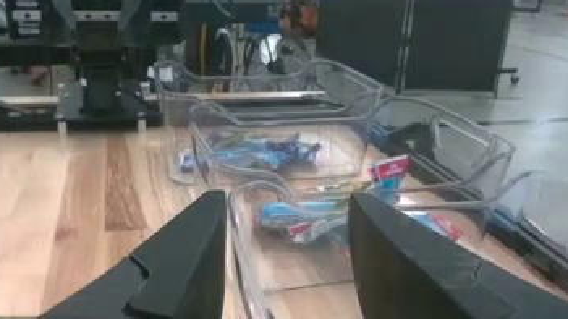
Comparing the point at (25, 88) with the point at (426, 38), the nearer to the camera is the point at (25, 88).
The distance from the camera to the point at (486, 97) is 458.8 cm.
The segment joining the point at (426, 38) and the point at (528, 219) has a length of 418.8 cm.
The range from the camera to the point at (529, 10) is 561.7 cm.
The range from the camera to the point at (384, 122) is 70.6 cm.
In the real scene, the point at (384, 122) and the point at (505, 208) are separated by 21.7 cm, point to point.
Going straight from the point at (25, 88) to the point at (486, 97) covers 427.5 cm.
